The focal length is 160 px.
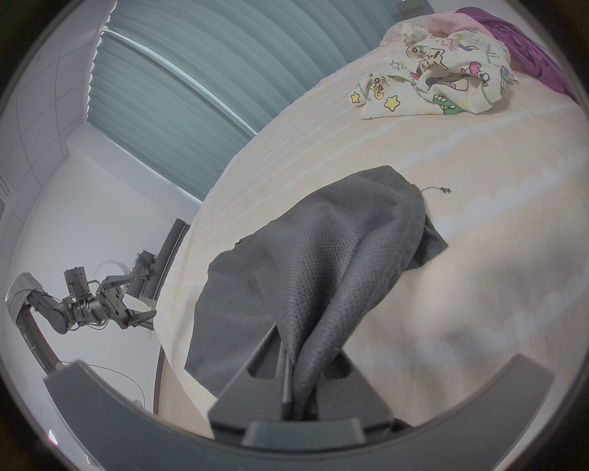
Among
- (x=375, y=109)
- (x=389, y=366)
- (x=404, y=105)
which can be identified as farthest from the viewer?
(x=375, y=109)

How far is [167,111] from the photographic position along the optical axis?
114.0 cm

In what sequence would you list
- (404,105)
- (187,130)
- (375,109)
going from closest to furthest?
(404,105)
(375,109)
(187,130)

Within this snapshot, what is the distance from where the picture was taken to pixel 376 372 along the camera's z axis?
0.070 metres

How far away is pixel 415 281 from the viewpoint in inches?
3.22

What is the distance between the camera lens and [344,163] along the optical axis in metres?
0.183

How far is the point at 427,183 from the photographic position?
0.332ft

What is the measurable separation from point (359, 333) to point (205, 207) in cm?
104.0

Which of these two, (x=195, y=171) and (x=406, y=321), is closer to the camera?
(x=406, y=321)

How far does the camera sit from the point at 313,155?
9.93 inches

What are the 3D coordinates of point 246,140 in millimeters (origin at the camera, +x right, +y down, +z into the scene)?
(-504, -1007, 1489)

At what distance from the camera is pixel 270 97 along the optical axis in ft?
3.674

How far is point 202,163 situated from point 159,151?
676mm

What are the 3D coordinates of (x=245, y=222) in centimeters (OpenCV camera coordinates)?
(-9.5, -2.6, 30.6)

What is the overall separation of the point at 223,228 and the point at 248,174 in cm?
22.4

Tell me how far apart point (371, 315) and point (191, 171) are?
8.169ft

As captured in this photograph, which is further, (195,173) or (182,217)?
(182,217)

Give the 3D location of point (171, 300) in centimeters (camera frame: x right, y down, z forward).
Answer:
(-45.4, 24.0, 47.2)

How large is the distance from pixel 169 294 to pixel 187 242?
26.7 cm

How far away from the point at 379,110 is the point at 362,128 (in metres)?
0.036

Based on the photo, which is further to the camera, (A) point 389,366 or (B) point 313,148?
(B) point 313,148

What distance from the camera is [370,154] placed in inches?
6.27

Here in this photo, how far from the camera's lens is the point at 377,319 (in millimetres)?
87
